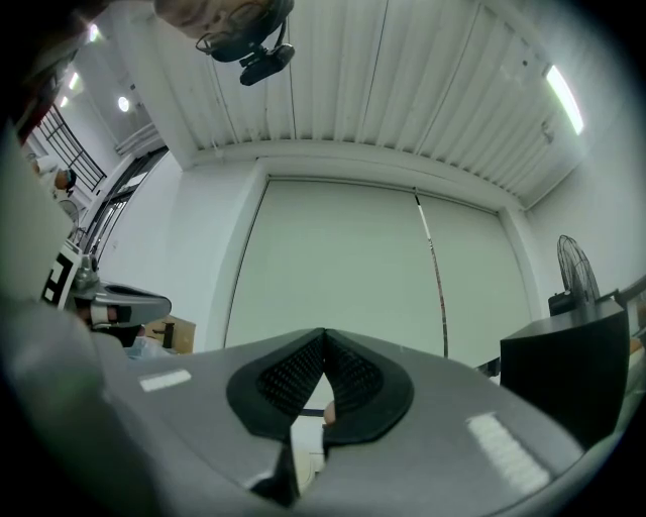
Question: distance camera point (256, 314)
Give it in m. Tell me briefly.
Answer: From the viewpoint of this photo, point (256, 314) is 1.01 metres away.

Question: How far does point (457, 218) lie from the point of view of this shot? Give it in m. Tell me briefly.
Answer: The camera sees point (457, 218) at a depth of 1.50 metres.

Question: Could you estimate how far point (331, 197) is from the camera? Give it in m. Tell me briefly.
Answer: The range from the camera to point (331, 197) is 1.48 metres.

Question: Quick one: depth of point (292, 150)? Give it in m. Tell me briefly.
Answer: The camera is separated from point (292, 150) by 1.40 metres.

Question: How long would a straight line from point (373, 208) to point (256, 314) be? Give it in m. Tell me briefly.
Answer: Taking depth into account, point (373, 208) and point (256, 314) are 1.40 metres apart.

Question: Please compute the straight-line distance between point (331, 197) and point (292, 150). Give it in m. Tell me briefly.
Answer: The direct distance between point (331, 197) and point (292, 150) works out to 0.66 metres.

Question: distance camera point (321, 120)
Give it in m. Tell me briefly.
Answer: In this image, the depth of point (321, 120) is roughly 1.26 metres.

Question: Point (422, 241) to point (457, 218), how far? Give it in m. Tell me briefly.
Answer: The actual distance between point (422, 241) and point (457, 218) is close to 0.77 metres.

